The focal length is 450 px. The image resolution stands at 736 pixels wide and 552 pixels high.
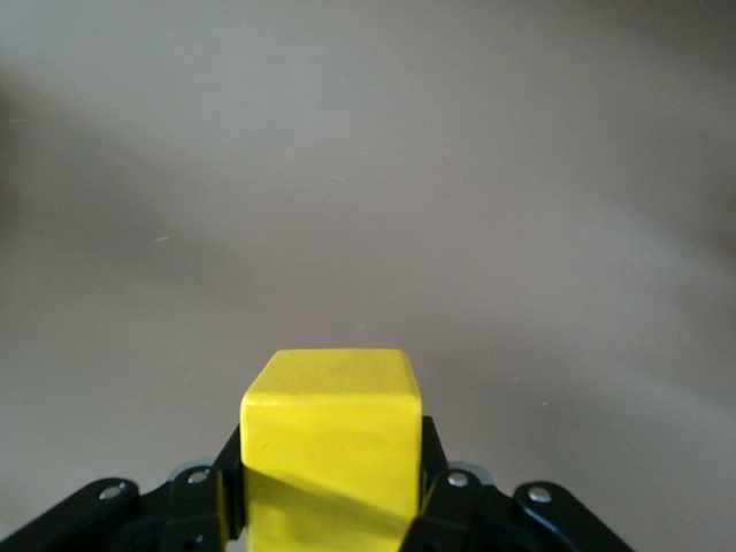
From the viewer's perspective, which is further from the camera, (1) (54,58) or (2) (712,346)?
(1) (54,58)

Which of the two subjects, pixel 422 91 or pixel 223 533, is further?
pixel 422 91

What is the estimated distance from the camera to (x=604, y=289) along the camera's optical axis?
1.306 ft

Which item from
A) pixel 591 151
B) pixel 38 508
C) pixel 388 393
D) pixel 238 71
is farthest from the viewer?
pixel 38 508

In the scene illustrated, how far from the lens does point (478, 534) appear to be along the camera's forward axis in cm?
9.8

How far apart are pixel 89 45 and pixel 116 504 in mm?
471

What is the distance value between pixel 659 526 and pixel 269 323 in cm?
42.8

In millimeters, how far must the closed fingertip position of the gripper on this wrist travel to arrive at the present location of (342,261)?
272

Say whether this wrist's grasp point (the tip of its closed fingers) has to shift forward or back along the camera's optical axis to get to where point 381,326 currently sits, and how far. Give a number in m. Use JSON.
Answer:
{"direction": "forward", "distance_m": 0.266}

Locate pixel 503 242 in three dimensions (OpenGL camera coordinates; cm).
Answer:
(12.0, 3.2, -40.3)

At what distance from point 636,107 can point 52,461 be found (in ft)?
2.303

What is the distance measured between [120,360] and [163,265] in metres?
0.120

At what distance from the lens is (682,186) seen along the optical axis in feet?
1.235

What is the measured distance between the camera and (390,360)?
159 mm

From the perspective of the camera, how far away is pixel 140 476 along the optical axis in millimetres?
495

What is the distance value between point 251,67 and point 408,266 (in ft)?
0.767

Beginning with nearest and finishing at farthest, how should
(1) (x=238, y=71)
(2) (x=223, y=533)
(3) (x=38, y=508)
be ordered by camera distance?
(2) (x=223, y=533) < (1) (x=238, y=71) < (3) (x=38, y=508)

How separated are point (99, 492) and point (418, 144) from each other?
35.5 cm

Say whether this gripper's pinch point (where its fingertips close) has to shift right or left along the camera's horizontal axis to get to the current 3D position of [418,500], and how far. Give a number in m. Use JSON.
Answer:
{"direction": "right", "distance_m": 0.024}

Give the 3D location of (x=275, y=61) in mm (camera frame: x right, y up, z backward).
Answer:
(-87, 197, -403)

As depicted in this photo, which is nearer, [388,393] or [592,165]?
[388,393]

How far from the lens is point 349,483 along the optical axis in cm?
12.1

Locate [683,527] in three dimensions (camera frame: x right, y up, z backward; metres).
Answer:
(0.300, -0.240, -0.424)

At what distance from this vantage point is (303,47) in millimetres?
398

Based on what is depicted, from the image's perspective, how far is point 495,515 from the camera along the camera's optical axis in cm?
10.6

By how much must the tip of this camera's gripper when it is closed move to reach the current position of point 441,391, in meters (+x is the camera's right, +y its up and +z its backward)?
(0.079, -0.051, -0.269)

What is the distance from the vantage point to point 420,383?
17.10 inches
